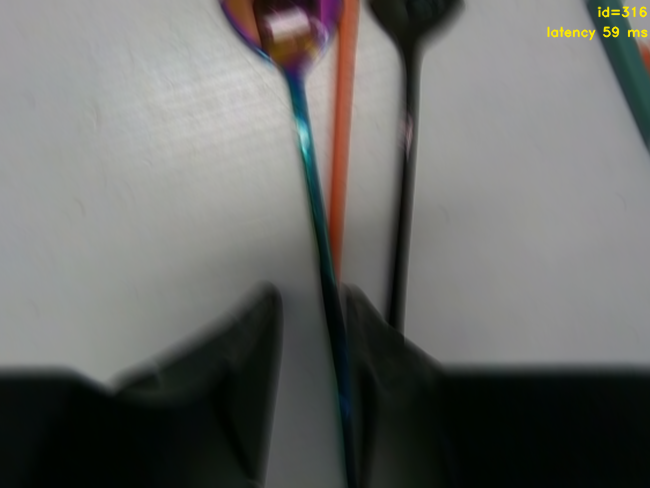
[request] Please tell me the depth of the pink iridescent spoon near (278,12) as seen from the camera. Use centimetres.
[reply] Approx. 13.5 cm.
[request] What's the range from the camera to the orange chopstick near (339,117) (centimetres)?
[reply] Approx. 14.4 cm.
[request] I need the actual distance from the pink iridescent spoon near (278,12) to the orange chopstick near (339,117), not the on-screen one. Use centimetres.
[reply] Approx. 3.5 cm.
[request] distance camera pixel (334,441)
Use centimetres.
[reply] Approx. 16.1 cm.
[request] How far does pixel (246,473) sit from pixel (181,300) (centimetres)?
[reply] Approx. 7.0 cm.
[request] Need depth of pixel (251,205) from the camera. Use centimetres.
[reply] Approx. 14.7 cm.
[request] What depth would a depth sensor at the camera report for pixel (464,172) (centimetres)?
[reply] Approx. 15.2 cm.
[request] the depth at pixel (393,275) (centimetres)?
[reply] Approx. 15.3 cm.
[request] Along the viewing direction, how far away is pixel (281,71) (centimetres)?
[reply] Approx. 14.1 cm.
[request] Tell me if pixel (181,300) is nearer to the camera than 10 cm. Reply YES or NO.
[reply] NO.
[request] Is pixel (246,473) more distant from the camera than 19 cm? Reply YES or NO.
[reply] NO.
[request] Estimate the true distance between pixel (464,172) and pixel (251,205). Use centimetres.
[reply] Approx. 7.1 cm.
